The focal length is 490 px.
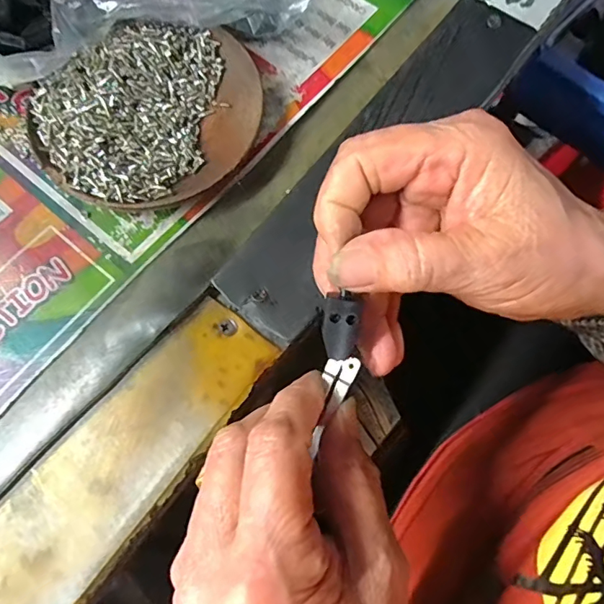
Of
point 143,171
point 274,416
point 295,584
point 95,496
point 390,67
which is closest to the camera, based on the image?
point 295,584

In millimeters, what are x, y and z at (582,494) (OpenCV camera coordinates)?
(125, 86, 219)

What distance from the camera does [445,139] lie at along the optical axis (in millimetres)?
164

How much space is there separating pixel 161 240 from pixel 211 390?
0.255ft

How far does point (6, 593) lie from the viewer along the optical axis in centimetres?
19.3

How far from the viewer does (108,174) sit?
232mm

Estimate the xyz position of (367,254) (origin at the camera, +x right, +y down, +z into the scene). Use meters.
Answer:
(0.022, -0.016, 0.163)

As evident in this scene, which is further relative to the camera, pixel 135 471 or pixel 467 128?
pixel 135 471

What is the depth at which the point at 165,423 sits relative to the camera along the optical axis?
216 mm

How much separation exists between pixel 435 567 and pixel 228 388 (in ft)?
0.47

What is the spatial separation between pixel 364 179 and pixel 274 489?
10.5 cm

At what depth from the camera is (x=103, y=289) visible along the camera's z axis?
0.23 metres

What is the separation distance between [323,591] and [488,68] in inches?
10.63

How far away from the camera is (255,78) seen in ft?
0.83

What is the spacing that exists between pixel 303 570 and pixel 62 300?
16.7 cm

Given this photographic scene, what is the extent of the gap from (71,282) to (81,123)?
7.6cm

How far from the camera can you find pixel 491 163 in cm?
16.3

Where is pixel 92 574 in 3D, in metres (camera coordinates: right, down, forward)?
(-0.083, 0.108, 0.194)

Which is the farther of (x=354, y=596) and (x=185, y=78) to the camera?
(x=185, y=78)

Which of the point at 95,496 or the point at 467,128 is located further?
the point at 95,496

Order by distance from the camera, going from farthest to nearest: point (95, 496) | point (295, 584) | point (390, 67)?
point (390, 67) > point (95, 496) > point (295, 584)

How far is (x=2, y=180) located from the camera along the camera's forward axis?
0.826 feet

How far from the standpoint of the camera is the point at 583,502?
0.21 metres
